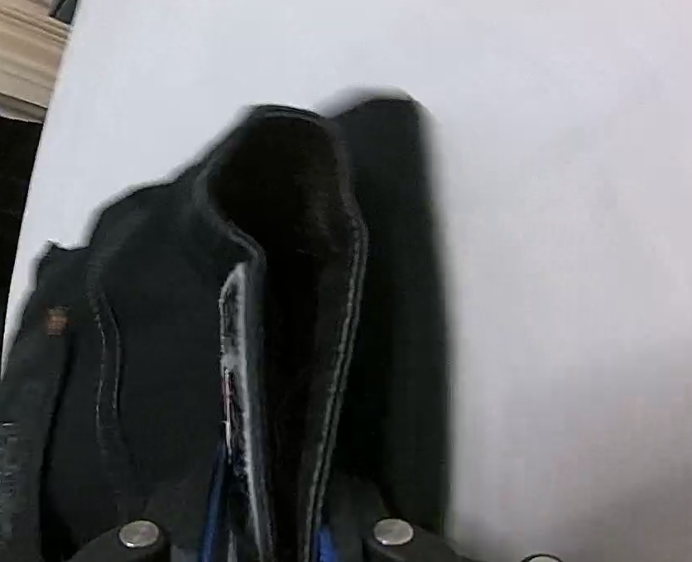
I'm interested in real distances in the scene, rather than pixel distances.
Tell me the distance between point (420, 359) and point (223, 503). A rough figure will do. roughly 62 mm
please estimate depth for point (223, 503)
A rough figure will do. roughly 94 mm
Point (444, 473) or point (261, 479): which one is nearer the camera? point (261, 479)
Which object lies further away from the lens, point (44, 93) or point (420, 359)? point (44, 93)
